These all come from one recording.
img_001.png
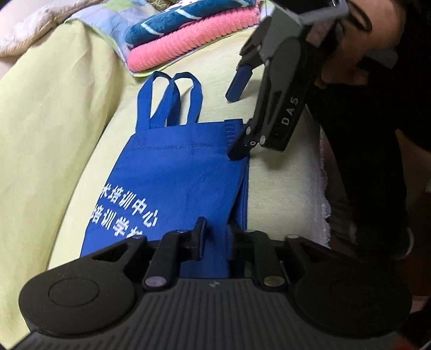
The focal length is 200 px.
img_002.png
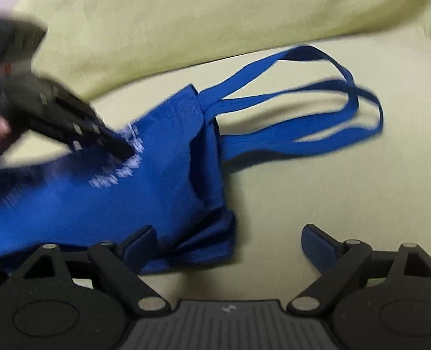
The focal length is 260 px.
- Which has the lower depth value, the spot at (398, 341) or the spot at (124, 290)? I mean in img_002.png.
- the spot at (398, 341)
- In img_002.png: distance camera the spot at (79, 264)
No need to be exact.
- 8cm
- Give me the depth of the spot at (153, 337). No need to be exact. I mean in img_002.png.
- 5cm
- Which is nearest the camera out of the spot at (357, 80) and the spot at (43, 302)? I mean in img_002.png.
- the spot at (43, 302)
